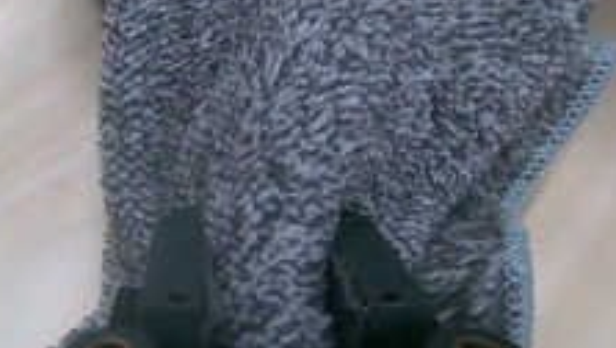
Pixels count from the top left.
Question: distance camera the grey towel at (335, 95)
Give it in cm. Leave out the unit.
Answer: 10

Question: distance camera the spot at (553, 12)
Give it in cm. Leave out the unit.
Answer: 11

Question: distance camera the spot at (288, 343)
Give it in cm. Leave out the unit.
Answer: 8

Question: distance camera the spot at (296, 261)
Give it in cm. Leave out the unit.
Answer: 8

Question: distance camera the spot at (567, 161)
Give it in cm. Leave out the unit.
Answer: 20

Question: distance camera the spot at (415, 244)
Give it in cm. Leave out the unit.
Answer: 10

